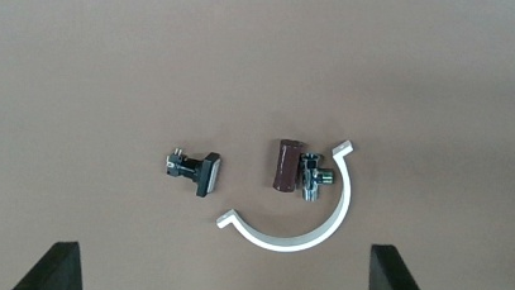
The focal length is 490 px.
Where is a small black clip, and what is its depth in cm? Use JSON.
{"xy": [195, 170], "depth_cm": 62.0}
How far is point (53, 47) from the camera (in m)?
0.618
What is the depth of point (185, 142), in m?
0.634
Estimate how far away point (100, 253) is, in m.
0.664
